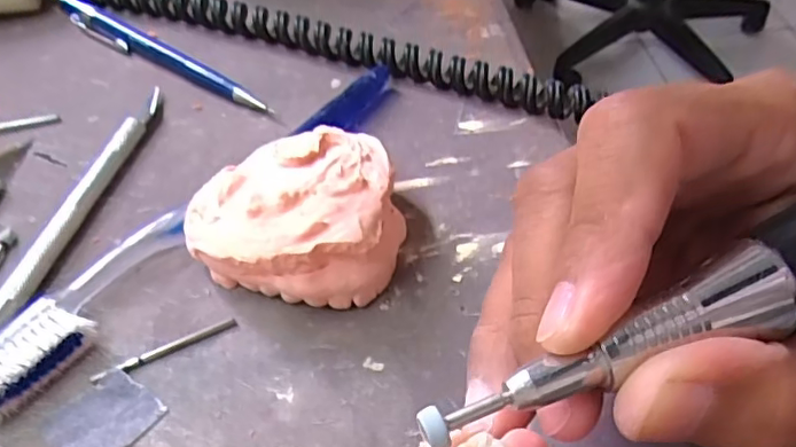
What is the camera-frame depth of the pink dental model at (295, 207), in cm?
20.1
